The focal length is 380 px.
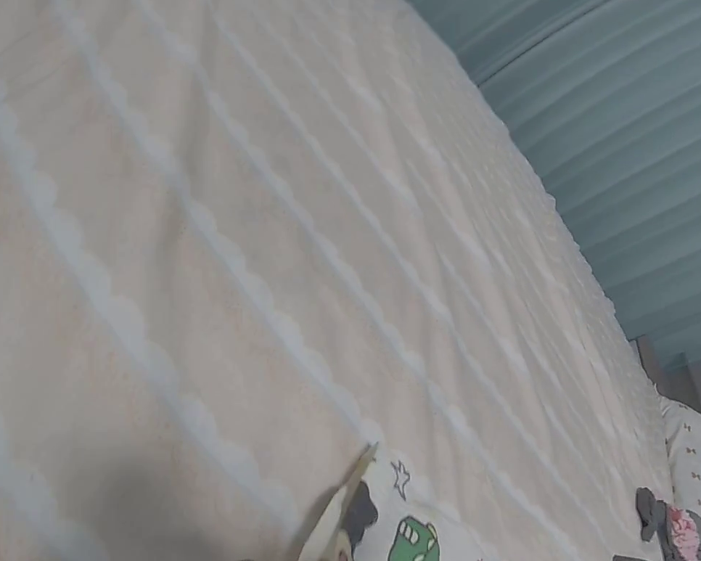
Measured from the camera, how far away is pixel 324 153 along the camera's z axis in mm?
355

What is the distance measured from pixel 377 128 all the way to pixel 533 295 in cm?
34.3

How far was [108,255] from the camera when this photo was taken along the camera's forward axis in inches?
7.19

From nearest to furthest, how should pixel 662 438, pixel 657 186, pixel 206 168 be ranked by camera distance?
pixel 206 168 → pixel 662 438 → pixel 657 186

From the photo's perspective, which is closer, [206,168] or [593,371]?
[206,168]

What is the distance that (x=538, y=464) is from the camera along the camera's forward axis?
0.332 metres

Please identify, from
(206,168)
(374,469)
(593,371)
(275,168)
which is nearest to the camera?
(374,469)

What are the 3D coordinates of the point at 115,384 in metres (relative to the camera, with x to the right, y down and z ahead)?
(-0.106, 0.040, 0.154)

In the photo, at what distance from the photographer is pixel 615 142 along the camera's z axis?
1.143m

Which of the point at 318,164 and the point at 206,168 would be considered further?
the point at 318,164

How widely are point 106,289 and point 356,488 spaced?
0.519 feet

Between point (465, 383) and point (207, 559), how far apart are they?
254 millimetres

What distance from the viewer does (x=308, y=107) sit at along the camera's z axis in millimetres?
377

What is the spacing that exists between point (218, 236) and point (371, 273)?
0.125 metres

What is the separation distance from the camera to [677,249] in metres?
1.166

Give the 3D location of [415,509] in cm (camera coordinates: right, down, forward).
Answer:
(3.5, 13.5, 19.4)

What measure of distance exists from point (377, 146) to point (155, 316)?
0.319 metres

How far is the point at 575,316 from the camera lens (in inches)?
26.15

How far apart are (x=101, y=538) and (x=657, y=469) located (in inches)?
44.61

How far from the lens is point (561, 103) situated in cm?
117.9

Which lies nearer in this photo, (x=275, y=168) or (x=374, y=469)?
(x=374, y=469)

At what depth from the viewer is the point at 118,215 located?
197 millimetres

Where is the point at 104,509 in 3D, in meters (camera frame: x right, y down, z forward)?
(-0.104, 0.083, 0.123)
